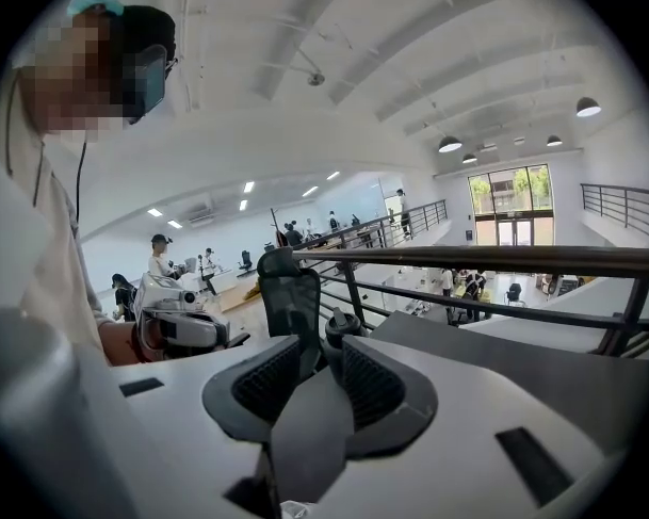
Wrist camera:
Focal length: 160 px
Seen from the camera, the spot at pixel (284, 331) lies at a depth of 98.4 centimeters.
The straight-line distance between the spot at pixel (425, 254) and the spot at pixel (270, 333) is 106.2 centimeters.
Relative to the camera, the spot at pixel (270, 333) is deeper than the spot at pixel (194, 340) by 90.9 centimeters.
Between the spot at pixel (425, 254) and the spot at pixel (226, 290), the object deeper in the scene is the spot at pixel (226, 290).
Between the spot at pixel (387, 325) and the spot at pixel (185, 328), the greater distance from the camera belongs to the spot at pixel (387, 325).
The spot at pixel (387, 325) and the spot at pixel (194, 340) sit about 64.8 centimeters from each other.
